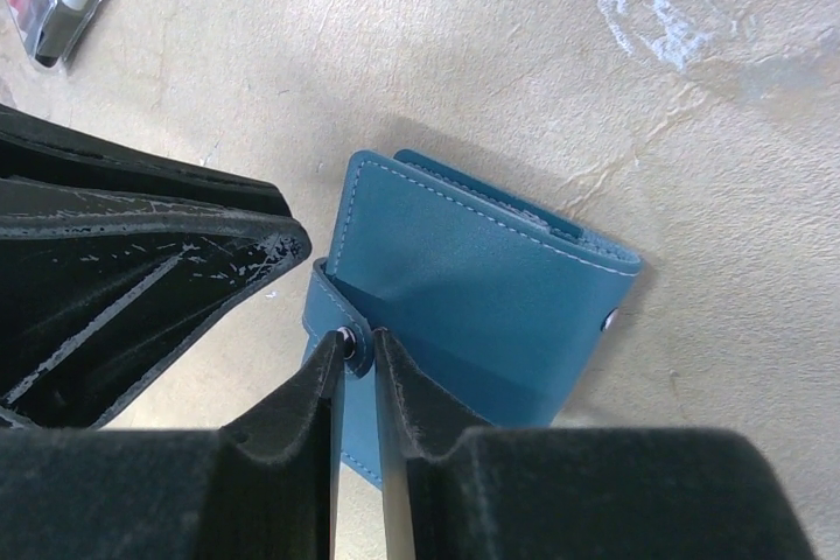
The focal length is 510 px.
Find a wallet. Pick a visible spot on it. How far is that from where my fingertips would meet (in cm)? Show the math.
Where the fingertips would meet: pixel (358, 340), depth ≈ 15.0 cm
Wallet: pixel (455, 267), depth ≈ 13.2 cm
Forward = object depth - fingertip depth = 13.2 - 15.0 = -1.8 cm
Right of the fingertips ≈ 2.5 cm
Down from the fingertips ≈ -2.1 cm
Distance = sqrt(forward^2 + right^2 + down^2) = sqrt((-1.8)^2 + 2.5^2 + (-2.1)^2) = 3.7 cm
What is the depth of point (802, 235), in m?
0.104
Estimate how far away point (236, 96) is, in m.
0.187
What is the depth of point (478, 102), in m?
0.135
